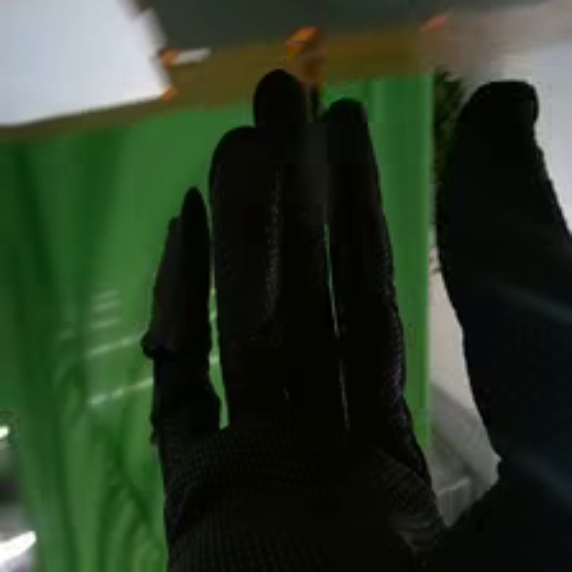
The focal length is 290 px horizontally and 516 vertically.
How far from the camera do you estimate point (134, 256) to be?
1158 millimetres

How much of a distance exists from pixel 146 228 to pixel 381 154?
103.1 centimetres

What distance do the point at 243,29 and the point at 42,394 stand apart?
4.203ft

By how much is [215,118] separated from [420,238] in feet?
3.226

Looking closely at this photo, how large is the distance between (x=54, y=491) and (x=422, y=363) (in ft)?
5.339

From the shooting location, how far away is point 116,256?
1137mm

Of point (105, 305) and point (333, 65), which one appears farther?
point (105, 305)

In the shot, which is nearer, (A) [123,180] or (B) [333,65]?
(B) [333,65]

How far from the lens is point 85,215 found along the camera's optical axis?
1.097m

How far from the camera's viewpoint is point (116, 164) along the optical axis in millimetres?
1115

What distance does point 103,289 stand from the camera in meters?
1.130

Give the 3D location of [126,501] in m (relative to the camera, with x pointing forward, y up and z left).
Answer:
(1.201, -0.515, 0.682)

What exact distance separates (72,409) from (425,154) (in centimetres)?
161.2

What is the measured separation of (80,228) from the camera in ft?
3.590

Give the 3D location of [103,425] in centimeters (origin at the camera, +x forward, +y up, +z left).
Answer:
(115.1, -32.0, 74.6)

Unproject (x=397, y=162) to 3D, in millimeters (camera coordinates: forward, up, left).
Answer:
(1323, 315, -498)

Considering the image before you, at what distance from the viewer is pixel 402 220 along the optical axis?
135.0 cm

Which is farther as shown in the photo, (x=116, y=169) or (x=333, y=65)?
(x=116, y=169)

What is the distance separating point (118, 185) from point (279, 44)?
108.6 centimetres

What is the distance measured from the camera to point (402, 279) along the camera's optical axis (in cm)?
137.4

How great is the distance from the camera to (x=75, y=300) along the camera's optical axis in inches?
43.32
